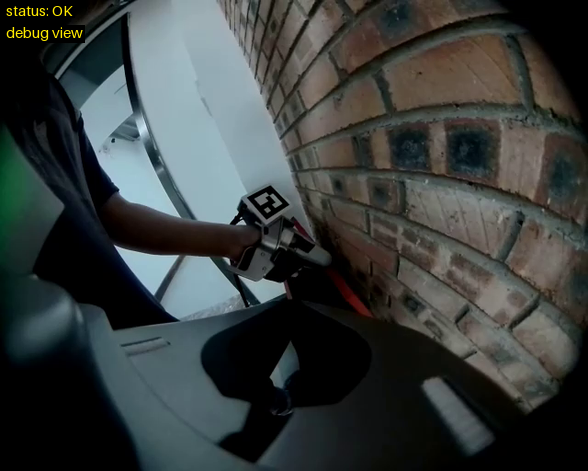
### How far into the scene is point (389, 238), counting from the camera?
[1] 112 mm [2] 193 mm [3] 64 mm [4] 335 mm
[2]

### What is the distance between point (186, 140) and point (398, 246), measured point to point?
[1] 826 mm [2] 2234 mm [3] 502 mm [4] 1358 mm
[1]

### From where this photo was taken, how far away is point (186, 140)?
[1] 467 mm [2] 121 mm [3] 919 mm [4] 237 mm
[1]

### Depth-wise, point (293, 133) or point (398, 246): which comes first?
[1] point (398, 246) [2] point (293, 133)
[1]

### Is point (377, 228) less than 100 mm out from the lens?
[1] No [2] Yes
[1]

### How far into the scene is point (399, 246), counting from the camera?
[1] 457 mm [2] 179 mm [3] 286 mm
[2]

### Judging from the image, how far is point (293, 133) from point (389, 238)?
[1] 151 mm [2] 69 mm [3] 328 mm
[3]

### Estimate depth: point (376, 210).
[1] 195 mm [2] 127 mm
[1]

